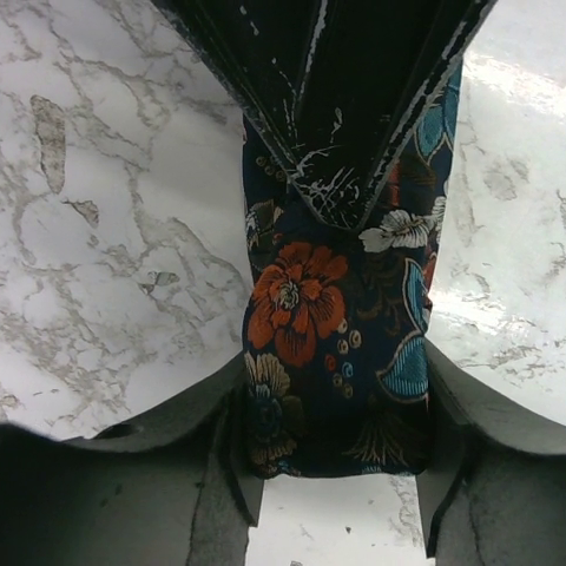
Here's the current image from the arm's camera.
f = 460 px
Quick sanity check: is the flowered fabric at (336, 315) closer than 100 millimeters to the end effector tips?
(A) No
(B) Yes
Answer: (B) Yes
